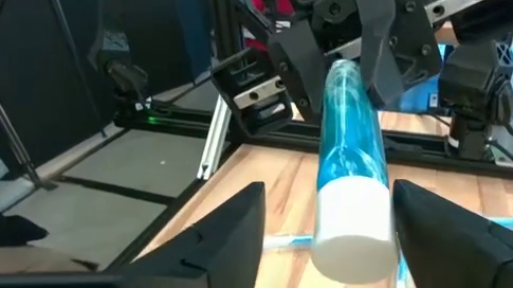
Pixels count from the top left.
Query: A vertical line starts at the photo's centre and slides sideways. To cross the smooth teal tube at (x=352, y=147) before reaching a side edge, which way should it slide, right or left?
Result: right
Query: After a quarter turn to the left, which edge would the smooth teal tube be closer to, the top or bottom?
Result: top
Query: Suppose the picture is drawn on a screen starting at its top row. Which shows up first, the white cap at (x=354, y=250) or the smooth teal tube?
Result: the smooth teal tube
